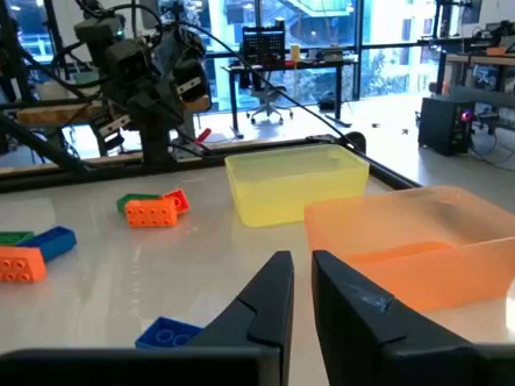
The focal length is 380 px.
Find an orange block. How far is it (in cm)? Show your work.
Position in the image: (8, 263)
Edges: (9, 280), (11, 246)
Size in pixels = √((11 - 9)² + (280 - 246)²) = 34 px
Actual size ≈ 3.6 cm
Depth = focal length · actual size / size in pixels = 380 · 3.6 / 34 = 40.2 cm
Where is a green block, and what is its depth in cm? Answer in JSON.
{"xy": [2, 237], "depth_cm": 44.9}
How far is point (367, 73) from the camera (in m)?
4.587
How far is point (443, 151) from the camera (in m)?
3.354
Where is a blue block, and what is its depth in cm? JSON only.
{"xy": [167, 333], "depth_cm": 30.3}
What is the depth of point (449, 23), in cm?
377.0
